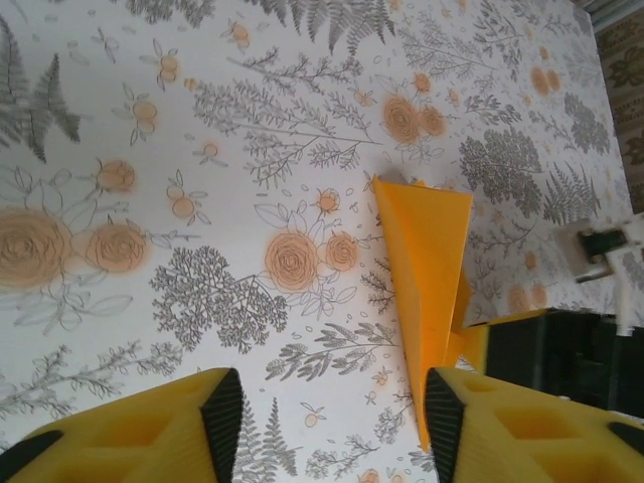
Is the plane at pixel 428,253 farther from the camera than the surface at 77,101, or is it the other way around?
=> I think the plane at pixel 428,253.
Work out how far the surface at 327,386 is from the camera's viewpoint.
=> Looks like 26.4 cm.
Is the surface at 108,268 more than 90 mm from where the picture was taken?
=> Yes
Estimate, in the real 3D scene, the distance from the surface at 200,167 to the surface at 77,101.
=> I'd say 7.2 cm.
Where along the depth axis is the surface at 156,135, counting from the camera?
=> I'd say 23.2 cm.
